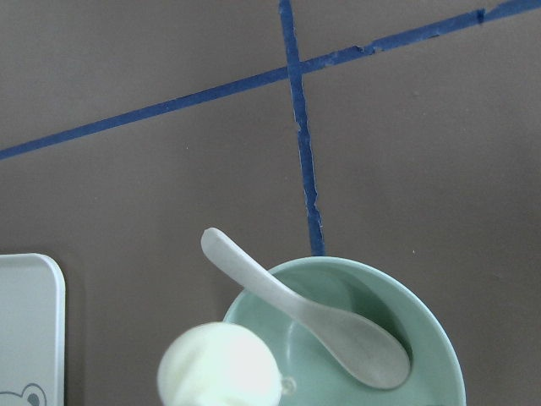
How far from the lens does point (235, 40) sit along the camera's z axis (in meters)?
0.317

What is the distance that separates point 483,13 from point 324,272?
198 mm

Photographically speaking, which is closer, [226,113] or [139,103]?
[226,113]

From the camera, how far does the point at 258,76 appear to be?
0.306 meters

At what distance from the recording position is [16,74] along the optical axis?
0.406 m

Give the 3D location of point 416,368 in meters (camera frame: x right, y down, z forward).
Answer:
(0.084, 0.097, 0.227)

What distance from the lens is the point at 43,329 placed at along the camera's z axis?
1.160ft

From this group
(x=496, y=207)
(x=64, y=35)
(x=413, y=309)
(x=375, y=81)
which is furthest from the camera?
(x=64, y=35)

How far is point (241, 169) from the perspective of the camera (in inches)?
11.98

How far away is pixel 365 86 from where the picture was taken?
27.7cm

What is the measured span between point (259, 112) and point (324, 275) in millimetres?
140

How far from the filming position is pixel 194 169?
31.9cm

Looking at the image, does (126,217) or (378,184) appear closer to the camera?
(378,184)

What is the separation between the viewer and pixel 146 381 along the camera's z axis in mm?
316

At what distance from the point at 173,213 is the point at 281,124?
11.4 centimetres

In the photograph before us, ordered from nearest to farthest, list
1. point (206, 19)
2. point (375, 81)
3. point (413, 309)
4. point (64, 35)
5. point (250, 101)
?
point (413, 309) → point (375, 81) → point (250, 101) → point (206, 19) → point (64, 35)

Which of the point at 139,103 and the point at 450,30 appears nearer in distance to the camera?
the point at 450,30

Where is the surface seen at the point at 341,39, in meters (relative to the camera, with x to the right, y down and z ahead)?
(0.051, -0.119, 0.286)

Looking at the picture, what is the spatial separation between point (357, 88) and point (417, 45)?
0.048m

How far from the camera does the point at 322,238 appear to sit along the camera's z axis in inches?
10.91

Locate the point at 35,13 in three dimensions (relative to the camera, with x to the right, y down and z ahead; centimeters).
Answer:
(-24.7, -19.6, 40.5)

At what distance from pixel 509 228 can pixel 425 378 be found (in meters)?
0.103
